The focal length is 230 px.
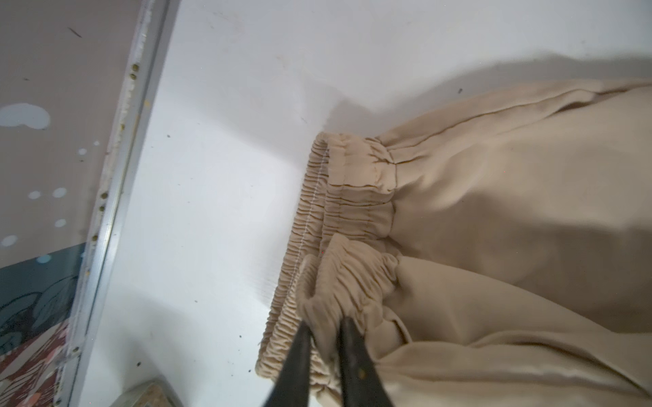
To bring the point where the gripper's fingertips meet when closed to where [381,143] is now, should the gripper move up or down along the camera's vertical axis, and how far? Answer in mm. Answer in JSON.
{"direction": "up", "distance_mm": 82}

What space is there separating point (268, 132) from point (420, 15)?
0.114 meters

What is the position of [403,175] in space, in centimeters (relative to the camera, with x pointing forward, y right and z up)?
(13.5, 4.7, 1.2)

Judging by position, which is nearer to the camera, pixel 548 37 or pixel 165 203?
pixel 548 37

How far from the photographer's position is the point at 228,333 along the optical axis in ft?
0.591

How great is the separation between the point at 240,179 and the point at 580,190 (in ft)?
0.679

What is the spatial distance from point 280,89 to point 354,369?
0.476 ft

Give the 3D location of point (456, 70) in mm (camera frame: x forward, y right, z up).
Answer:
(138, 80, 72)

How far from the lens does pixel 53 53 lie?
0.156m

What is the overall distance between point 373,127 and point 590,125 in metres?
0.119

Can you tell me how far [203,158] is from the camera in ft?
0.529

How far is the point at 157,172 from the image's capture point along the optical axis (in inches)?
6.53

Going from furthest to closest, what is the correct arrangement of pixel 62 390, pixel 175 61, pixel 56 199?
pixel 62 390 > pixel 56 199 > pixel 175 61

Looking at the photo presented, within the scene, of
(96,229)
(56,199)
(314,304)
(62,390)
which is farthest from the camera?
(62,390)

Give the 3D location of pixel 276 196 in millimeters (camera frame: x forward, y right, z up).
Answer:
(160, -33, 1)

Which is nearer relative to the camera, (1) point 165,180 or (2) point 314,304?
(2) point 314,304

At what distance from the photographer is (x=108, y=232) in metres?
0.232

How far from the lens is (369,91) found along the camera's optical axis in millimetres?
145

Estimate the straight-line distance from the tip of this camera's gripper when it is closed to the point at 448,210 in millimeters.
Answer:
99

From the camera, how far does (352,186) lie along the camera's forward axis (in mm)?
129

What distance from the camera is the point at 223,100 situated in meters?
0.154

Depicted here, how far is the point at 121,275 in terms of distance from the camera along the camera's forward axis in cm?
18.1

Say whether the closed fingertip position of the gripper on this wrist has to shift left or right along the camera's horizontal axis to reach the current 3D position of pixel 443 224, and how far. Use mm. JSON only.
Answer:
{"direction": "right", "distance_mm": 74}

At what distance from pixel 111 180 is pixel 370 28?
10.37 inches

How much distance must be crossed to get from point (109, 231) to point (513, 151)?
34.8 cm

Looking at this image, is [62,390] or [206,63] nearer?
[206,63]

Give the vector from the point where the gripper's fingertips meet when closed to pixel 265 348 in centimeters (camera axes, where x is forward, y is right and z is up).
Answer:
(2.2, -2.9, -2.0)
